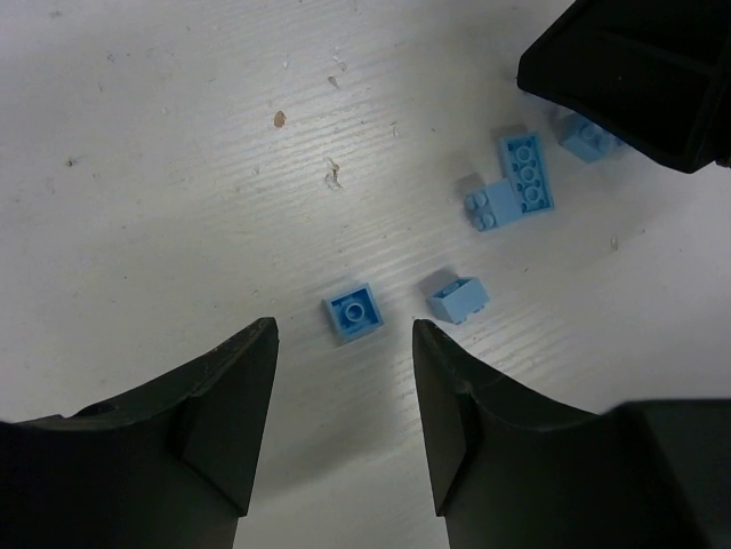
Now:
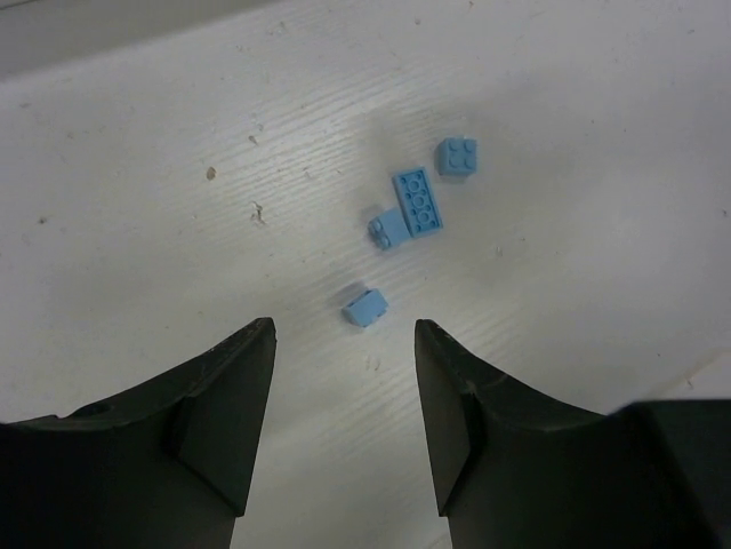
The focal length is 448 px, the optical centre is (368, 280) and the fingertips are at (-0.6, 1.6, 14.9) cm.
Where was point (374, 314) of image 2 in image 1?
[470, 310]
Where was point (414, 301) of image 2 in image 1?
[511, 296]
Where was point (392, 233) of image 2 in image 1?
[500, 212]
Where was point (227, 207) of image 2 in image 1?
[297, 163]
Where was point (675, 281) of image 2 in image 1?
out of view
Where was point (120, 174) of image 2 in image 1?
[169, 111]
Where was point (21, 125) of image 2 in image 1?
[50, 39]
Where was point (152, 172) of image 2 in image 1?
[208, 111]
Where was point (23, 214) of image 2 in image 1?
[48, 153]
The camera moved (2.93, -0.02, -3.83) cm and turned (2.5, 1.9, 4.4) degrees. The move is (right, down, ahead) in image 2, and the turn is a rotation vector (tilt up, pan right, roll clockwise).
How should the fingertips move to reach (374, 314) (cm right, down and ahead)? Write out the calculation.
Same point in image 1: (470, 310)
Lens distortion: small
Corrected for the turn = (470, 310) rotated by (-2.5, -1.9, -4.4) degrees = (458, 322)
Shift in x = 458 - 374 = 84 px
Pixels from centre = 458 - 368 = 90 px
Depth = (focal length * move right - pixels from centre * move ahead) / shift = (448 * 2.93 - 90 * (-3.83)) / 84 = (1312.64 - (-344.7)) / 84 = 1657.34 / 84 = 19.7 cm
Right of the camera = (x - centre x) * depth / focal length = (374 - 368) * 19.7 / 448 = 0.3 cm
Down from the camera = (y - centre y) * depth / focal length = (314 - 280) * 19.7 / 448 = 1.5 cm
Offset = (right, down, depth) - fingertips = (0.3, 1.5, 19.7) - (-0.6, 1.6, 14.9) = (0.9, -0.1, 4.8) cm
If I closed now, would that point be between the fingertips? no
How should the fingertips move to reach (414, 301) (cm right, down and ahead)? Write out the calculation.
Same point in image 1: (511, 296)
Lens distortion: small
Corrected for the turn = (511, 296) rotated by (-2.5, -1.9, -4.4) degrees = (497, 305)
Shift in x = 497 - 414 = 83 px
Pixels from centre = 497 - 368 = 129 px
Depth = (focal length * move right - pixels from centre * move ahead) / shift = (448 * 2.93 - 129 * (-3.83)) / 83 = (1312.64 - (-494.07)) / 83 = 1806.71 / 83 = 21.8 cm
Right of the camera = (x - centre x) * depth / focal length = (414 - 368) * 21.8 / 448 = 2.2 cm
Down from the camera = (y - centre y) * depth / focal length = (301 - 280) * 21.8 / 448 = 1.0 cm
Offset = (right, down, depth) - fingertips = (2.2, 1.0, 21.8) - (-0.6, 1.6, 14.9) = (2.8, -0.6, 6.9) cm
If I closed now, would that point be between the fingertips? no
